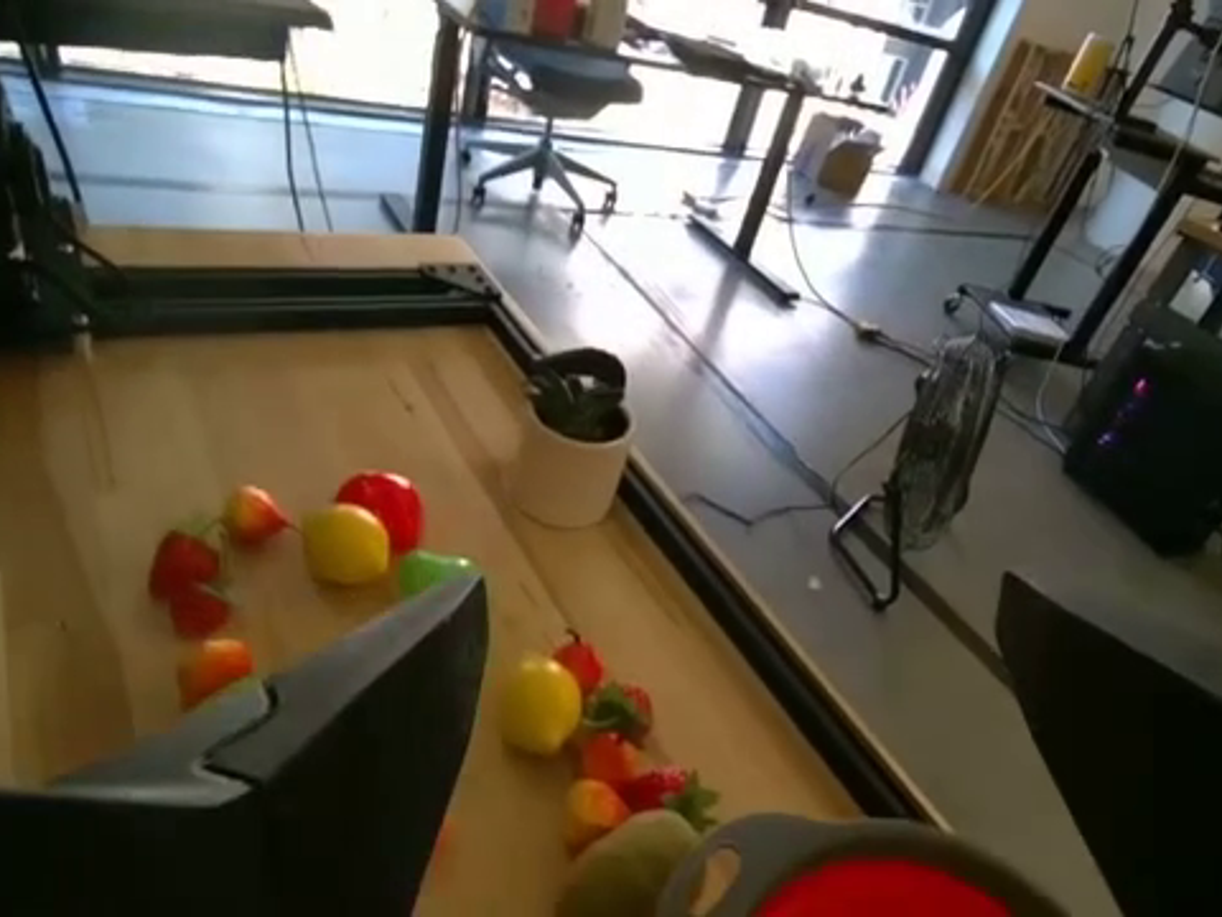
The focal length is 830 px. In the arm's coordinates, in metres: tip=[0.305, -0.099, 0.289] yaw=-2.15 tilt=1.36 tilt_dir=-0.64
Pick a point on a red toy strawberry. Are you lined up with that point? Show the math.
Red toy strawberry: pixel (576, 658)
Where the gripper would land if lowered straight down: below the image
Error right in the image ≈ -0.002 m
Error up in the image ≈ 0.231 m
Image right, in the arm's axes = (cos(yaw), sin(yaw)) = (cos(-2.15), sin(-2.15)) = (-0.547, -0.837)
Image up, in the arm's axes = (-sin(yaw), cos(yaw)) = (0.837, -0.547)
Move = error right × image right + error up × image up = -0.002 × (-0.547, -0.837) + 0.231 × (0.837, -0.547) = (0.194, -0.125) m
New position = tip + move = (0.305, -0.099) + (0.194, -0.125) = (0.499, -0.224) m
Length of the move = √(0.194² + (-0.125)²) = 0.231 m
Lined up (within 0.02 m)? 0.231 ≥ 0.02, so no
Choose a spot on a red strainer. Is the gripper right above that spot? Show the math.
Red strainer: pixel (864, 867)
Where the gripper would land if lowered straight down: below the image
Error right in the image ≈ 0.126 m
Error up in the image ≈ 0.111 m
Image right, in the arm's axes = (cos(yaw), sin(yaw)) = (cos(-2.15), sin(-2.15)) = (-0.547, -0.837)
Image up, in the arm's axes = (-sin(yaw), cos(yaw)) = (0.837, -0.547)
Move = error right × image right + error up × image up = 0.126 × (-0.547, -0.837) + 0.111 × (0.837, -0.547) = (0.024, -0.166) m
New position = tip + move = (0.305, -0.099) + (0.024, -0.166) = (0.329, -0.265) m
Length of the move = √(0.024² + (-0.166)²) = 0.168 m
Lined up (within 0.02 m)? 0.168 ≥ 0.02, so no
